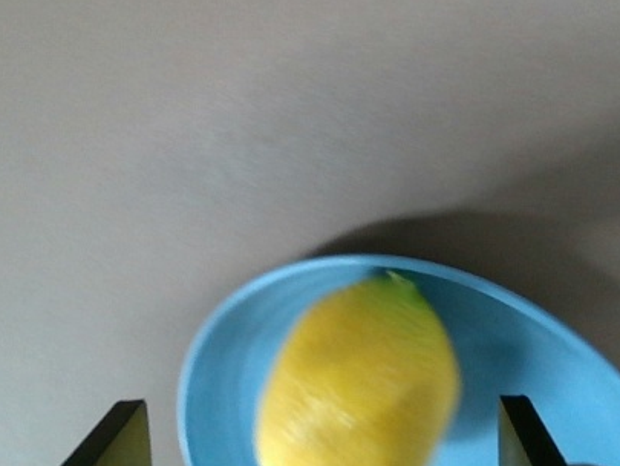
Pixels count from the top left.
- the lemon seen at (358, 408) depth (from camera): 176 mm
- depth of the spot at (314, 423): 178 mm
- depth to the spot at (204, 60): 232 mm
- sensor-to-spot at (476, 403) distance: 220 mm
